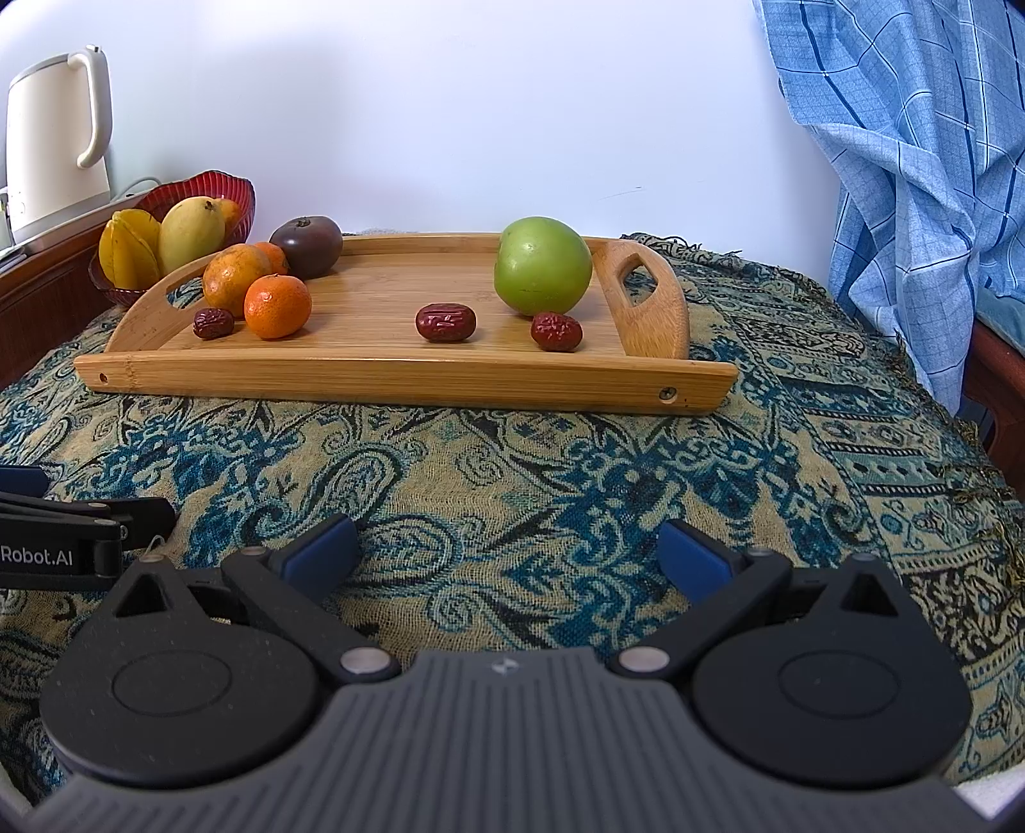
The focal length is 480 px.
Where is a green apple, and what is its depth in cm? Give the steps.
Position in the image: (542, 267)
Endpoints: (497, 258), (590, 277)
Size in pixels = √((590 − 497)² + (277 − 258)²) = 95 px
True size ≈ 5.3 cm
Depth = focal length × true size ÷ size in pixels = 480 × 5.3 ÷ 95 = 26.8 cm
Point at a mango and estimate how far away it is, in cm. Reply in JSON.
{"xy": [193, 227], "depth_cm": 36.8}
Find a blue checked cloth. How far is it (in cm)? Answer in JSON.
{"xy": [849, 79], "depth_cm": 37.1}
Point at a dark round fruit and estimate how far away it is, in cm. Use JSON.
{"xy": [311, 241], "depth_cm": 34.6}
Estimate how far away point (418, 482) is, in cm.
17.5
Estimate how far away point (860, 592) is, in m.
0.066
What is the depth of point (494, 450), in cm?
19.0
